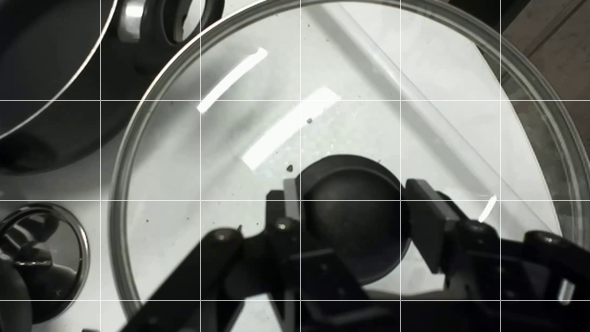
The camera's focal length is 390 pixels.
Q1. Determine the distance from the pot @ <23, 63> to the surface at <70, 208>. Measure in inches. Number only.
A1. 6.0

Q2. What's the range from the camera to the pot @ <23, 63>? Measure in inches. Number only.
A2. 14.5

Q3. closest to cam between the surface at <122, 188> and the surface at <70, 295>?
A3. surface at <122, 188>

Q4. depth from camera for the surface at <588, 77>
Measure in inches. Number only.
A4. 42.6

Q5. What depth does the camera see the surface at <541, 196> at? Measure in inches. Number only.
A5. 11.9

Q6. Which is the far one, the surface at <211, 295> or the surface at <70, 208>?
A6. surface at <70, 208>

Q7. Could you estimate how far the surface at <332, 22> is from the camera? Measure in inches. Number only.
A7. 13.2

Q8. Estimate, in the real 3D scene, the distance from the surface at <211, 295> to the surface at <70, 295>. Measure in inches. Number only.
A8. 11.5

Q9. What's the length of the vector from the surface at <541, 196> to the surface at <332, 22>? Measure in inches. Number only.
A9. 8.4

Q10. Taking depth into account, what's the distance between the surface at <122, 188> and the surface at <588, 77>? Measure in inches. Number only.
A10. 49.8

